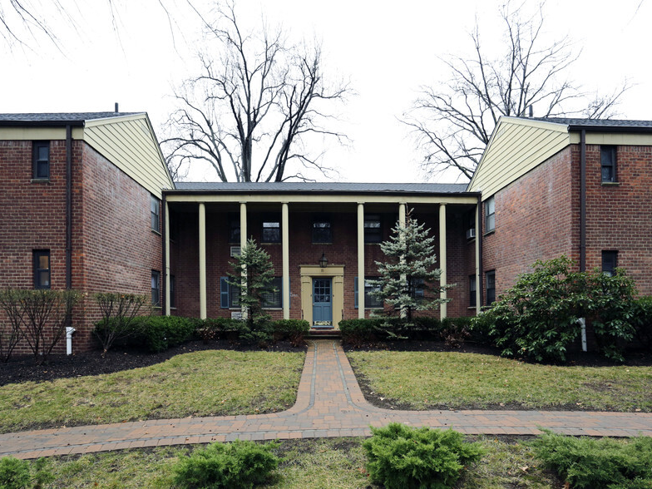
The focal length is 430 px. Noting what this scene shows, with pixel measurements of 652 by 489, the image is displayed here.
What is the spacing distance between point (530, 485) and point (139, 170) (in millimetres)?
13110

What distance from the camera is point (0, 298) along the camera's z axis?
855 centimetres

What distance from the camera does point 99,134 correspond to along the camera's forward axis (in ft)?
35.7

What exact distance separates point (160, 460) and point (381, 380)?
4.56 meters

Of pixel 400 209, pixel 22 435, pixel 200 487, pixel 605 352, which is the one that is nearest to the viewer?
pixel 200 487

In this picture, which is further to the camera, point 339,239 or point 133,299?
point 339,239

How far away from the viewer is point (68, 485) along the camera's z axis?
381cm

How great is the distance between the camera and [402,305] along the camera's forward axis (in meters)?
12.6

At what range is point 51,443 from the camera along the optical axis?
4.91 m

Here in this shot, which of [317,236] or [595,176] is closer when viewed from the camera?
[595,176]

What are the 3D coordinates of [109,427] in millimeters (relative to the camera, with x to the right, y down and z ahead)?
(-2723, 2306, 5423)

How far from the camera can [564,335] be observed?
9.48m

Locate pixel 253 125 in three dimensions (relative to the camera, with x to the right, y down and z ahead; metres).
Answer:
(-5.11, -8.33, 30.27)

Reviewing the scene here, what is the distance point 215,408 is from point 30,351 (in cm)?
607

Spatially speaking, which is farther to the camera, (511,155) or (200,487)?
(511,155)

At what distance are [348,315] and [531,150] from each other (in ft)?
29.2

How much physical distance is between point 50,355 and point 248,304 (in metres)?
5.11

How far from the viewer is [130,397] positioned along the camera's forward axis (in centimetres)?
668

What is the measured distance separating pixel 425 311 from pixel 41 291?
12.2m

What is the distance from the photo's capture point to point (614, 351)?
9.47m

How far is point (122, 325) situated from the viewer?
32.9 ft

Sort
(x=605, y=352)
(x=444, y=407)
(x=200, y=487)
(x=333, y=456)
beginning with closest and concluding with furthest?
(x=200, y=487) < (x=333, y=456) < (x=444, y=407) < (x=605, y=352)

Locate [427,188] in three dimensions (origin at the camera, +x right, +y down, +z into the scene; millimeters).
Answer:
(4270, -2369, 18131)
